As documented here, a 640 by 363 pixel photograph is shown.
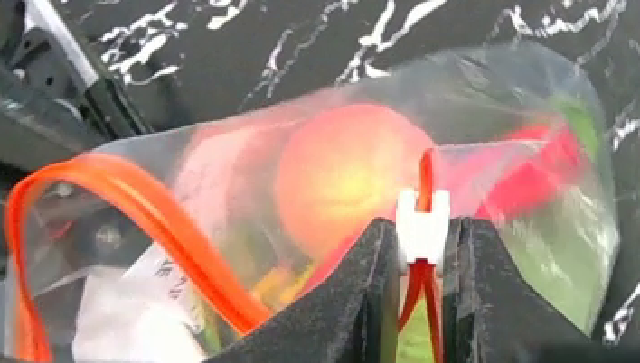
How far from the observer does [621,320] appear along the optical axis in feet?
1.136

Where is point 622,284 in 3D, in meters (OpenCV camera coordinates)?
(0.141, 0.049, 0.349)

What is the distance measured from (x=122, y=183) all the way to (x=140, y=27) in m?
0.387

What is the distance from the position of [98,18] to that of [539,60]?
0.316 m

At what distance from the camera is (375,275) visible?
110mm

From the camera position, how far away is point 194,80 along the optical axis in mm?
507

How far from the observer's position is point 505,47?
1.307 feet

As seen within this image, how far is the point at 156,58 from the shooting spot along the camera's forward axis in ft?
1.729

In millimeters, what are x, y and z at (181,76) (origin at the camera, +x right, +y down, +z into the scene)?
(-83, -66, 513)

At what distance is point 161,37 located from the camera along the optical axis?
528mm

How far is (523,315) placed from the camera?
91 millimetres

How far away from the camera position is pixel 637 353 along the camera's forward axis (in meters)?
0.033

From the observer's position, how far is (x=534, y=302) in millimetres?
95

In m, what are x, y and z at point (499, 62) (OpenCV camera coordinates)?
(0.093, -0.061, 0.392)
